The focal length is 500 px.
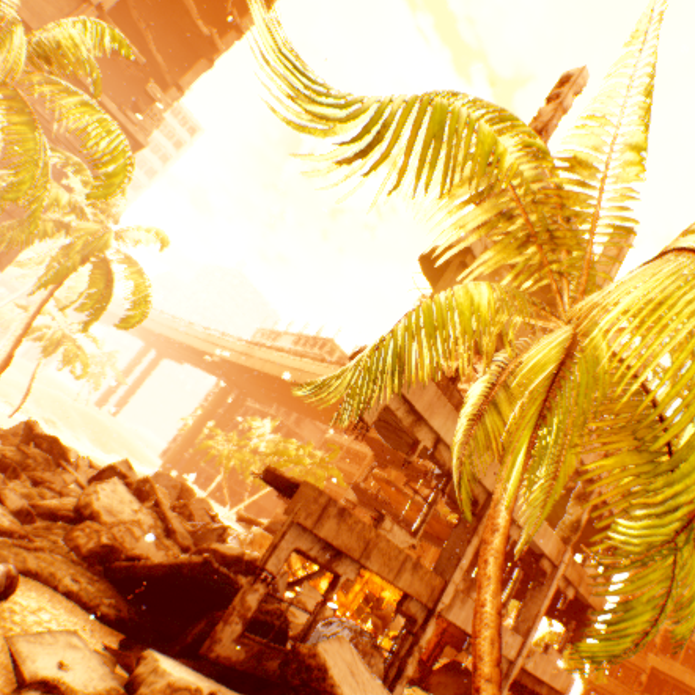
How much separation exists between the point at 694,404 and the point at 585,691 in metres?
52.0

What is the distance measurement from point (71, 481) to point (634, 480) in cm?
1548

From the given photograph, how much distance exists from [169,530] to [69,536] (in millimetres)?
3055

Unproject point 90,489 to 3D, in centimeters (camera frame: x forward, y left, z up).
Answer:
(1271, 628, -359)

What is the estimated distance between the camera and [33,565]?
9.22 meters

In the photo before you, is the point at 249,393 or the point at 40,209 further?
the point at 249,393

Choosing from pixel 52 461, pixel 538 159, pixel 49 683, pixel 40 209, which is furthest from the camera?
pixel 52 461

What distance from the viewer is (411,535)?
10.3 m

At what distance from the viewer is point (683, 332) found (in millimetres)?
2489

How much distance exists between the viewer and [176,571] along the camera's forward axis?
9447 mm

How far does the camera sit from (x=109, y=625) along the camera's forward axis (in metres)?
9.47

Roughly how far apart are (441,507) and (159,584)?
46016mm

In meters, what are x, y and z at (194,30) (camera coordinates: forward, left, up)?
(32.65, 9.02, 18.86)

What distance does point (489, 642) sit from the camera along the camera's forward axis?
4169 millimetres

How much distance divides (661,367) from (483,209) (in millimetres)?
2518

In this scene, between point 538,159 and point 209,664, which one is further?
point 209,664

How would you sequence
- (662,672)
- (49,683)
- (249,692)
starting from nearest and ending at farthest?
(49,683), (249,692), (662,672)

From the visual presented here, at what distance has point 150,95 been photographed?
2828 cm

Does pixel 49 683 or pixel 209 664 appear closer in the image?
pixel 49 683

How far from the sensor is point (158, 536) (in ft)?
42.1

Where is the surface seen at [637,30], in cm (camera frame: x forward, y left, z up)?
(319, -184, 198)

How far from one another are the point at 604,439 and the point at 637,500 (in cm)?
153

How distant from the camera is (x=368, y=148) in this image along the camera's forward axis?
3.54m
